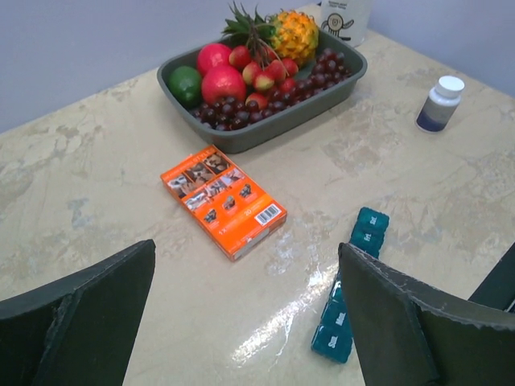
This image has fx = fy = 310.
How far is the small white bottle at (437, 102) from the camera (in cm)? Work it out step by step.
Physical size ≈ 4.7 cm
Edge pixels: (427, 97), (454, 110)
Size in pixels = sqrt((454 - 427)^2 + (110 - 97)^2) = 30 px
Depth = focal length * physical size / size in pixels = 310 * 4.7 / 30 = 48.6 cm
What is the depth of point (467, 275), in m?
0.40
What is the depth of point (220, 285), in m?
0.40
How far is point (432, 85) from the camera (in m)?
0.63
